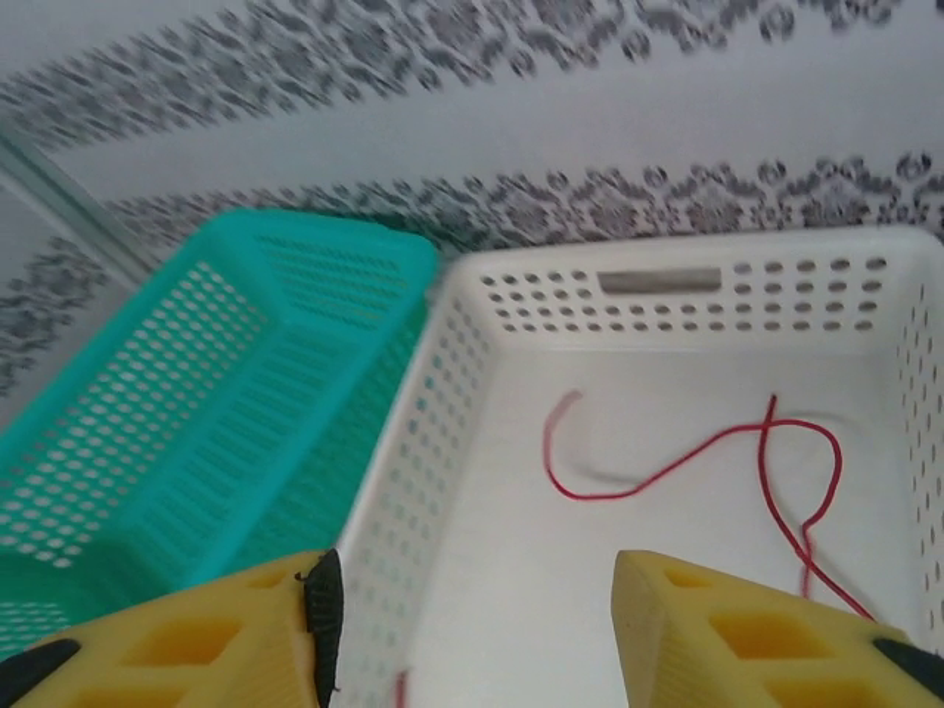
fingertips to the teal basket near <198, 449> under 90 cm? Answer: Yes.
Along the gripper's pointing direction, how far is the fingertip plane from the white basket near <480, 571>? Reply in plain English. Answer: 17.7 cm forward.
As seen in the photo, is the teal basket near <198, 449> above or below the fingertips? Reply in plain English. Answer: The teal basket near <198, 449> appears above the fingertips in the photo.
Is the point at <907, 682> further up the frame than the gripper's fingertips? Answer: No.
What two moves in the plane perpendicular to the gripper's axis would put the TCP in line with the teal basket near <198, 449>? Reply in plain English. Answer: The in-plane displacement from the gripper axis to the teal basket near <198, 449> amounts to 22.6 cm to the left and 20.2 cm down.
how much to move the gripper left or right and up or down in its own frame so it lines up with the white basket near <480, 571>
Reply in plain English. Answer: You'd move 0.5 cm to the right and 18.0 cm down.
